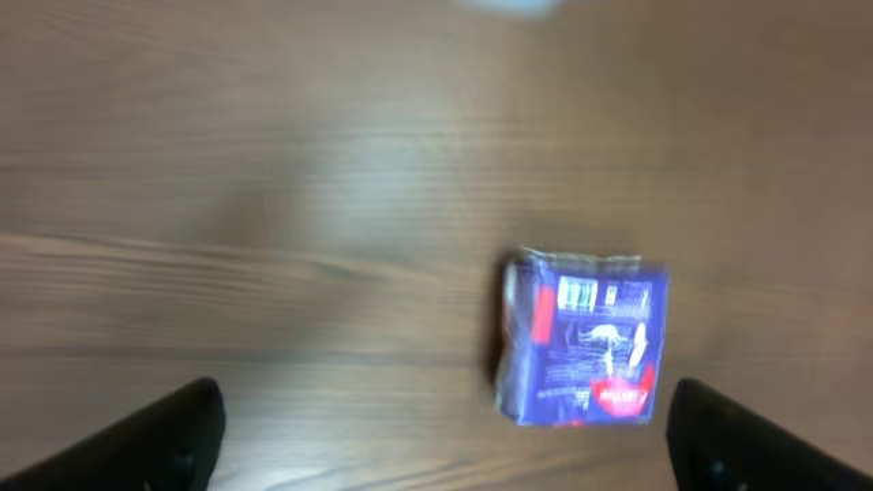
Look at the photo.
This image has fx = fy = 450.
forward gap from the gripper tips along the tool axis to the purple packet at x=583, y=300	0.20 metres
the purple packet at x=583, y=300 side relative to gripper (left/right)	right
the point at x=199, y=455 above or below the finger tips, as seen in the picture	below
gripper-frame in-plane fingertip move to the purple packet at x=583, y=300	right 0.11 metres; down 0.11 metres
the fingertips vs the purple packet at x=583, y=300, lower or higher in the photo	lower
